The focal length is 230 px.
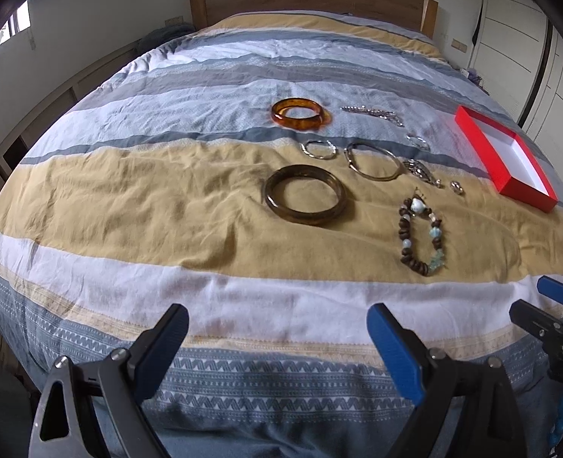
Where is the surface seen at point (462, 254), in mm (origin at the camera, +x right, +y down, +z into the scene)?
(172, 22, 171)

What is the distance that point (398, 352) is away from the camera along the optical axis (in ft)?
0.233

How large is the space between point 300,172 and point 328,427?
0.213 meters

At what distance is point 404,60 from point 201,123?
0.867 metres

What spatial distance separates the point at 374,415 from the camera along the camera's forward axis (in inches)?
3.83

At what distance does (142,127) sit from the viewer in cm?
29.5

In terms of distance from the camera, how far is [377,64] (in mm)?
541

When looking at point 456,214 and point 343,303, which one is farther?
point 456,214

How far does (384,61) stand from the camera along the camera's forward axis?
0.578m

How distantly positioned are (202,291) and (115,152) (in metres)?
0.254

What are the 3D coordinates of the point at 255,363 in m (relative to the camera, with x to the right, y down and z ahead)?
(-0.015, 0.078, 0.119)

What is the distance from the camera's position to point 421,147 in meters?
0.268

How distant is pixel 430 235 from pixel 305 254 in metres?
0.120

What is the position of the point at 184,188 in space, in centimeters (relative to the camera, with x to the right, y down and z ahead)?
(-9.8, -4.2, 21.9)

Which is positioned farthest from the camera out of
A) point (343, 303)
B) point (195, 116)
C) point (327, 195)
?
point (195, 116)

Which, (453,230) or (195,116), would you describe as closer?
(453,230)

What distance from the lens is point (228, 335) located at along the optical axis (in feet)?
0.480

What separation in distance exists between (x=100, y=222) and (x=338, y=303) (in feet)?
0.805

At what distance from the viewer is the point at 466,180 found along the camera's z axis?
23.8 centimetres

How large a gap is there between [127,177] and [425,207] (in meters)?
0.328

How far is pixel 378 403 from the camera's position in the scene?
0.103 m

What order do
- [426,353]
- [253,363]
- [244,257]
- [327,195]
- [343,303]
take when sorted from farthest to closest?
[327,195] > [244,257] > [343,303] > [253,363] > [426,353]

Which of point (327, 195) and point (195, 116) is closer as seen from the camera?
point (327, 195)
